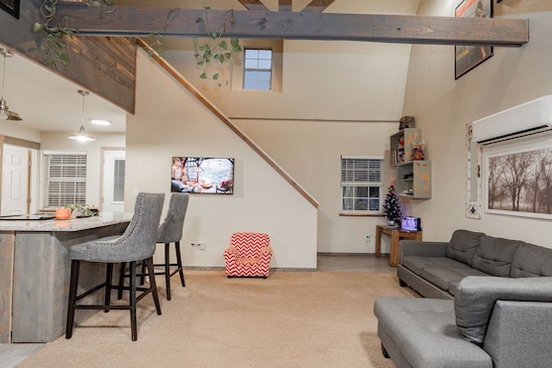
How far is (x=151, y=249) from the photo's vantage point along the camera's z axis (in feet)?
9.32

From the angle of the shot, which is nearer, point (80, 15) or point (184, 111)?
point (80, 15)

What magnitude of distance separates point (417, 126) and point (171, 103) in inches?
162

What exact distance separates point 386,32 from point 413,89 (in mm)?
3169

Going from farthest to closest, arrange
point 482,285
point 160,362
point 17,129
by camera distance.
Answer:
point 17,129, point 160,362, point 482,285

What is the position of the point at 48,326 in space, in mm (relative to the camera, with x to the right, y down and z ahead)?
(-1753, 1100, 2532)

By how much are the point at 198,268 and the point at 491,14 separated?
505cm

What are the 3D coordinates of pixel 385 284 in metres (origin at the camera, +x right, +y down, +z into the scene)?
(1.45, 1.33, 4.20)

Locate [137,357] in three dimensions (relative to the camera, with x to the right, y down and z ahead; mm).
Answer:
(-976, 1224, 2296)

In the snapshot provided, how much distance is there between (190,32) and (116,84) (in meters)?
1.87

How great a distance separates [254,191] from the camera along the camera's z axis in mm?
4994

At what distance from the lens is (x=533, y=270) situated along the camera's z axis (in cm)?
256

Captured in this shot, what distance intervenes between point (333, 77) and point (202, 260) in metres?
4.21

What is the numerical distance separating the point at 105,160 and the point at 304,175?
3.99 meters

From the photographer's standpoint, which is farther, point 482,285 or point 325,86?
point 325,86

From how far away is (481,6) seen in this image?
3.85 meters

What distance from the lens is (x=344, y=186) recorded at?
21.4ft

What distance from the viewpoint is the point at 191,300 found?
11.6ft

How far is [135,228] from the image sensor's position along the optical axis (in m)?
2.64

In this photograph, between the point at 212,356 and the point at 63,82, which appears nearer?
the point at 212,356

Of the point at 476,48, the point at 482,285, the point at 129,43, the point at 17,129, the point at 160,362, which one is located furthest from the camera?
the point at 17,129

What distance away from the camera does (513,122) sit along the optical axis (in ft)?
9.75

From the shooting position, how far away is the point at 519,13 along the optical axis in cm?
318
